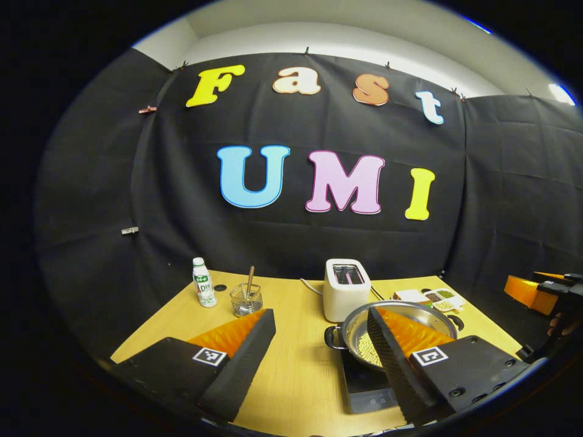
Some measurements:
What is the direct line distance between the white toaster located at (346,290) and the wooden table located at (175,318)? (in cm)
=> 55.6 cm.
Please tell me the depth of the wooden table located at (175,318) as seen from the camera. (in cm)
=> 47.0 cm.
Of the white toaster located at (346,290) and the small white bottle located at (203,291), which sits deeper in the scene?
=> The small white bottle.
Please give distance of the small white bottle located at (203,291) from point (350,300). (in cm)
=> 46.7 cm.
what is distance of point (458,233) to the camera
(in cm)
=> 82.2 cm.
